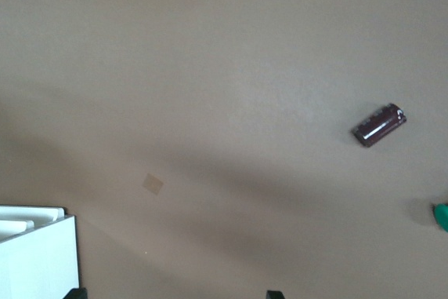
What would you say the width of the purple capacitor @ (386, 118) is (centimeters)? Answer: The physical width of the purple capacitor @ (386, 118) comes out to 2.9 cm.
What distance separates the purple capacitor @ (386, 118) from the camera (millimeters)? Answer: The purple capacitor @ (386, 118) sits 358 mm from the camera.
